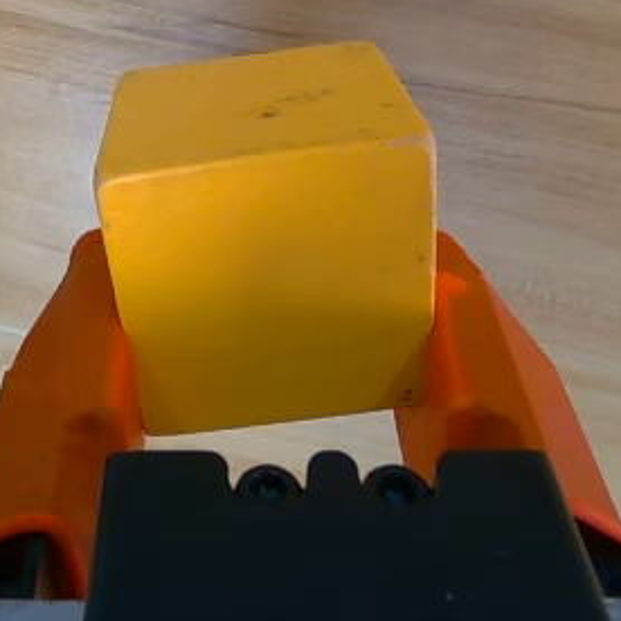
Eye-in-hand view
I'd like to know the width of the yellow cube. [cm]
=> Roughly 4.2 centimeters.
